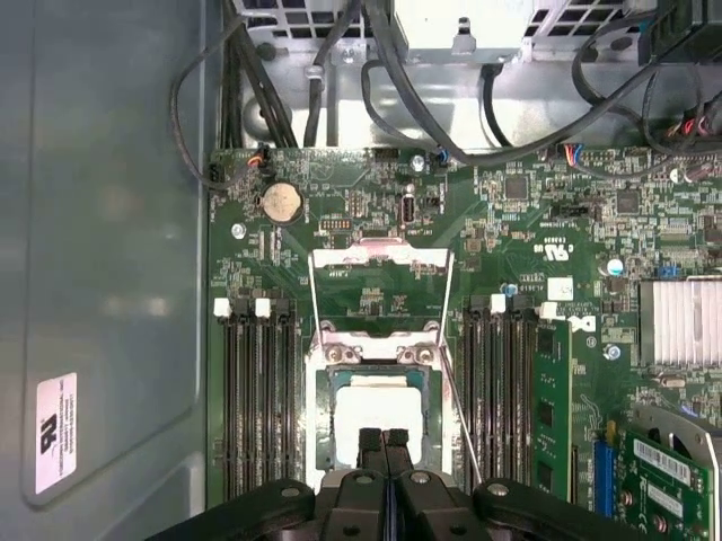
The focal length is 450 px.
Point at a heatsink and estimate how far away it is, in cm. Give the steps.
Pixel: (680, 312)
Edge pixels: (680, 282), (680, 367)
Span in pixels = 367 - 282 = 85 px
True span: about 4.3 cm
Depth = focal length * true span / span in pixels = 450 * 4.3 / 85 = 22.8 cm
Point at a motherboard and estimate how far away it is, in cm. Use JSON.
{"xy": [381, 278], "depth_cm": 23.4}
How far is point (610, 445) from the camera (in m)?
0.219
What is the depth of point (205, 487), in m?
0.234
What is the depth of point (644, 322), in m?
0.226
